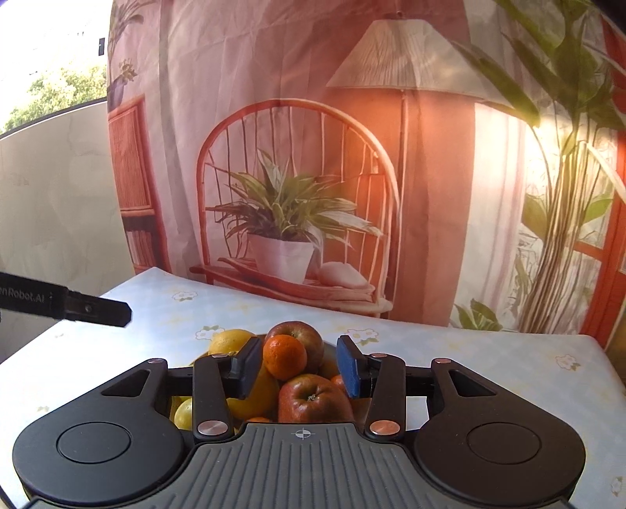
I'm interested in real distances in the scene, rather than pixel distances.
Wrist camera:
[request] Please estimate how far point (384,229) lies from point (448,387).
[reply] As the crow flies, point (384,229) to point (448,387) is 0.42 m.
[request] Is point (183,186) farther from the camera than point (399,121), or is it the other way around?
[reply] Comparing how far point (183,186) and point (399,121) are from the camera, the farther is point (183,186).
[request] Is point (448,387) or is point (384,229) the farther one from the camera?
[reply] Of point (448,387) and point (384,229), the one sitting further away is point (384,229).
[request] I need to know which is nearer the camera, point (379,331) or point (368,382).
[reply] Between point (379,331) and point (368,382), the one closer to the camera is point (368,382).
[request] If I'm looking through this camera, how far away is point (362,125)?
[reply] The camera is separated from point (362,125) by 0.40 m.
[request] Roughly how far is point (183,186) from point (368,382) in the actual scene?
[reply] The segment joining point (183,186) and point (368,382) has a length of 0.62 m.
